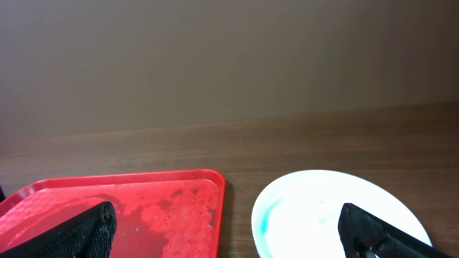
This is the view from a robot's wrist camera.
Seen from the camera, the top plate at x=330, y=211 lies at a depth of 31 cm.
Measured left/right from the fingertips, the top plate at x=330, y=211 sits 14 cm to the right.
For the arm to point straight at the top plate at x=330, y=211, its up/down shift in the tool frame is 16 cm down.
